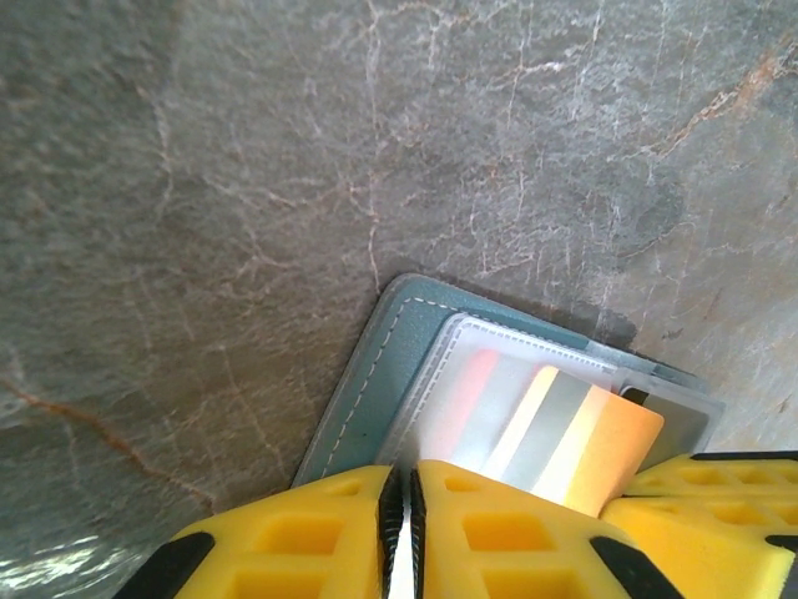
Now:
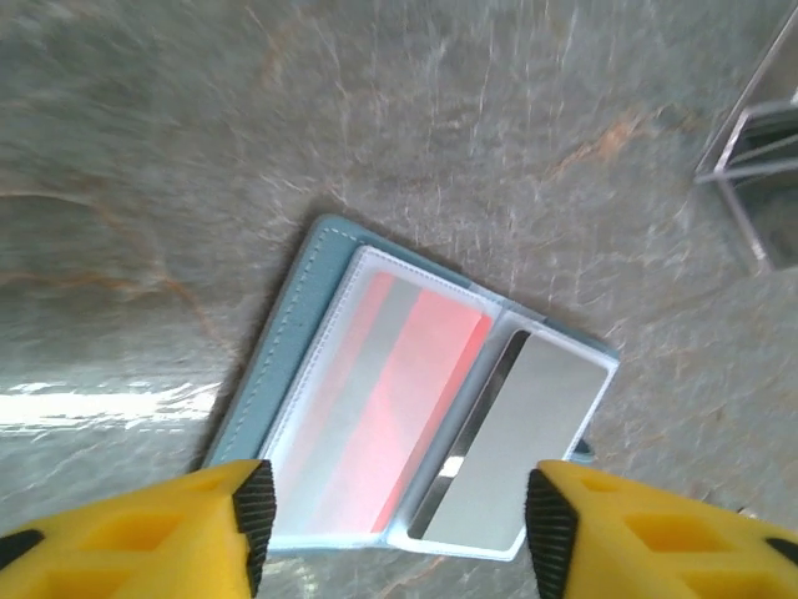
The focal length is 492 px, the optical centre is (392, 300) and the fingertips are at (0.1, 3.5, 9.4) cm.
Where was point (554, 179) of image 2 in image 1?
[675, 149]
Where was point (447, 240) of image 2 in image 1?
[526, 257]
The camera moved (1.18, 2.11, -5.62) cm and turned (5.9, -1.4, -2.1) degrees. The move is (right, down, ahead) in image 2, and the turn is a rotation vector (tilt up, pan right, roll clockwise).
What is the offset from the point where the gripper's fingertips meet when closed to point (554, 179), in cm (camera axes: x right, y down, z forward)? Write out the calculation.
In image 1: (675, 149)
Lens distortion: small
With the camera's turn undone = (675, 149) rotated by (-5.9, 1.4, 2.1) degrees = (688, 212)
Disparity in x = 688 − 554 = 134 px
Pixels from centre = 688 − 392 = 296 px
Depth = (focal length × move right − pixels from centre × move ahead) / disparity = (492 × 1.18 − 296 × (-5.62)) / 134 = (580.56 − (-1663.52)) / 134 = 2244.08 / 134 = 16.7 cm
Right of the camera = (x − centre x) × depth / focal length = (554 − 392) × 16.7 / 492 = 5.5 cm
Down from the camera = (y − centre y) × depth / focal length = (179 − 300) × 16.7 / 492 = -4.1 cm
From the fingertips = (right, down, depth) − fingertips = (5.5, -4.1, 16.7) − (0.1, 3.5, 9.4) = (5.4, -7.6, 7.3) cm
Would closing now pinch that exact spot? no
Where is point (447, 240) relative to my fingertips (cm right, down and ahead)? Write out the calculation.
In image 1: (526, 257)
Lens distortion: small
With the camera's turn undone = (526, 257) rotated by (-5.9, 1.4, 2.1) degrees = (539, 313)
Disparity in x = 539 − 447 = 92 px
Pixels from centre = 539 − 392 = 147 px
Depth = (focal length × move right − pixels from centre × move ahead) / disparity = (492 × 1.18 − 147 × (-5.62)) / 92 = (580.56 − (-826.14)) / 92 = 1406.7 / 92 = 15.3 cm
Right of the camera = (x − centre x) × depth / focal length = (447 − 392) × 15.3 / 492 = 1.7 cm
Down from the camera = (y − centre y) × depth / focal length = (240 − 300) × 15.3 / 492 = -1.9 cm
From the fingertips = (right, down, depth) − fingertips = (1.7, -1.9, 15.3) − (0.1, 3.5, 9.4) = (1.6, -5.4, 5.9) cm
Would closing now pinch that exact spot? no
